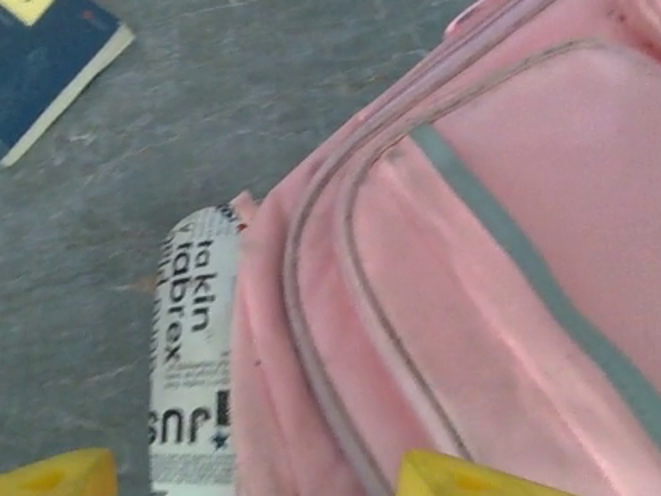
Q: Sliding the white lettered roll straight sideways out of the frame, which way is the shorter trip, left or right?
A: Left
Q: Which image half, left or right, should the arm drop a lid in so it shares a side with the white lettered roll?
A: Left
